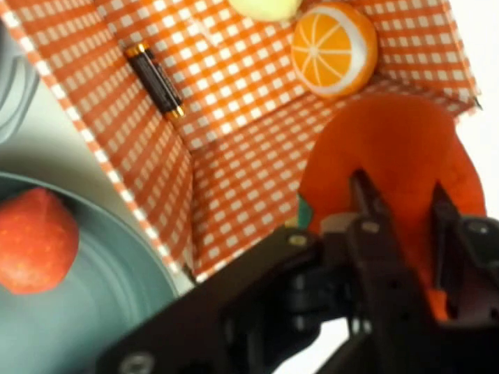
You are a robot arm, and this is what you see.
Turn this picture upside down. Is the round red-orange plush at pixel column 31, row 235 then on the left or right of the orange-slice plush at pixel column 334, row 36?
right
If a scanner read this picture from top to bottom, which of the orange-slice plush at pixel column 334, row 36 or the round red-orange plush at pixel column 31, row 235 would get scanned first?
the orange-slice plush
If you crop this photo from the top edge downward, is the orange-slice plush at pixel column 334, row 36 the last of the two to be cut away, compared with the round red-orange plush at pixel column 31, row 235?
no
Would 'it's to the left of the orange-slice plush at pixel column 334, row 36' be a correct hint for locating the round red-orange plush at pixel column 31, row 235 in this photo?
yes
